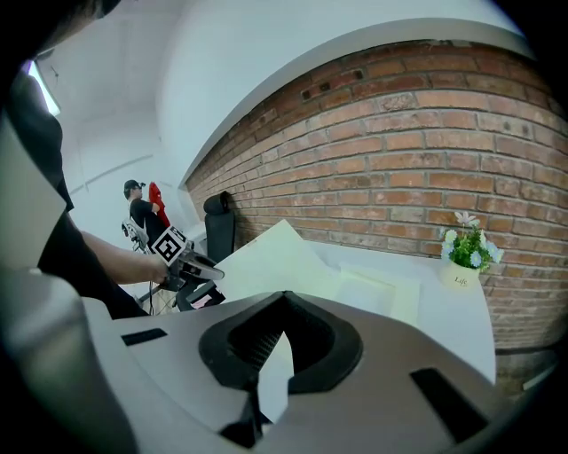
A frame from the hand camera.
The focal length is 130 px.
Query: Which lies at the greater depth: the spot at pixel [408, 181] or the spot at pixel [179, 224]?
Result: spot at pixel [179, 224]
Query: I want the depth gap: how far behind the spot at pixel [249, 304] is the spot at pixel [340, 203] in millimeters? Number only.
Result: 418
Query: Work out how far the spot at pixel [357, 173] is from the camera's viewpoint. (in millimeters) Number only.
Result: 415
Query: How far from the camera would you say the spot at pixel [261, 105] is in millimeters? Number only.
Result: 494
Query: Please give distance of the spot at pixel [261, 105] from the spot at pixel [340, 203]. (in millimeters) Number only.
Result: 580
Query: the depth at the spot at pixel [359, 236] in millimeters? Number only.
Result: 509
